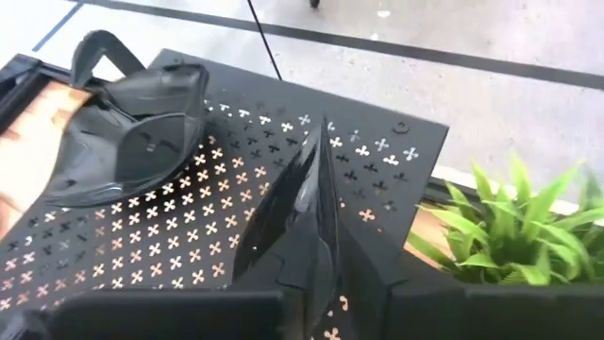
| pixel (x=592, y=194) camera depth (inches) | 5.7 |
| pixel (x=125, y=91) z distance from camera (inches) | 7.1 |
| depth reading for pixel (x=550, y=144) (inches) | 42.5 |
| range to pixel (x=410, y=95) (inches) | 50.9 |
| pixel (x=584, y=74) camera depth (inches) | 46.2 |
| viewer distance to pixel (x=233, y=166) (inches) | 7.1 |
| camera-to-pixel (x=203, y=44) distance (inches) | 67.8 |
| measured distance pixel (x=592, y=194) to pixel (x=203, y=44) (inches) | 73.4 |
